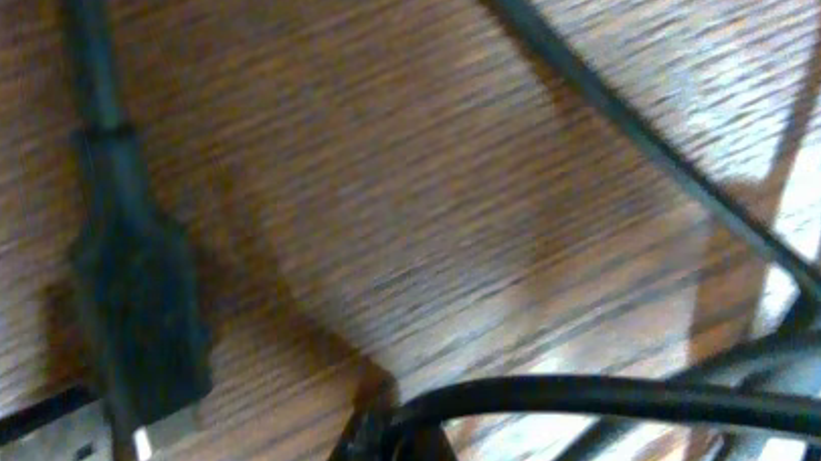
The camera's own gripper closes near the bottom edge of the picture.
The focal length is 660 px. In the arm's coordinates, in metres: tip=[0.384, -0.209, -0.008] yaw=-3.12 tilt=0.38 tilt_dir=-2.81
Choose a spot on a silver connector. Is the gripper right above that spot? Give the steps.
Silver connector: at (49, 443)
Where the gripper would land: (394, 432)
Error right in the image ≈ -0.045 m
Error up in the image ≈ 0.010 m
Image right, in the arm's axes = (cos(yaw), sin(yaw)) = (cos(-3.12), sin(-3.12)) = (-1.000, -0.022)
Image up, in the arm's axes = (-sin(yaw), cos(yaw)) = (0.022, -1.000)
Move = error right * image right + error up * image up = -0.045 * (-1.000, -0.022) + 0.010 * (0.022, -1.000) = (0.045, -0.009) m
Goal = tip + move = (0.384, -0.209) + (0.045, -0.009) = (0.429, -0.218) m
Distance to move = sqrt(0.045^2 + (-0.009)^2) = 0.046 m
Lined up (within 0.02 m)? 0.046 >= 0.02, so no
